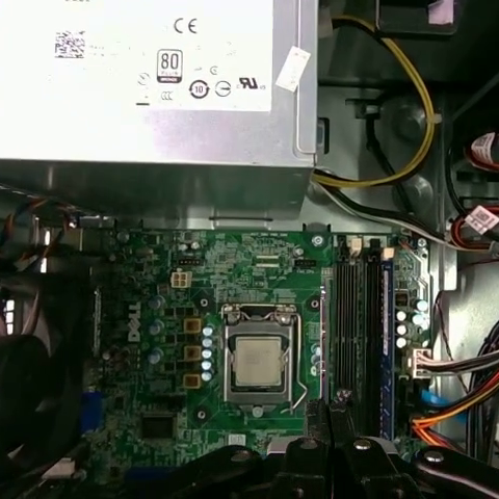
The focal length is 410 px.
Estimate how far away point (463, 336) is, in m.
0.30
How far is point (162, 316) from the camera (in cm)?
27.8
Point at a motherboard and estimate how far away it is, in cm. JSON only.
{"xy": [226, 330], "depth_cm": 27.4}
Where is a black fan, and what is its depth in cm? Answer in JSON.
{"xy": [27, 359], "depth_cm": 17.7}
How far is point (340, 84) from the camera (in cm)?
29.9
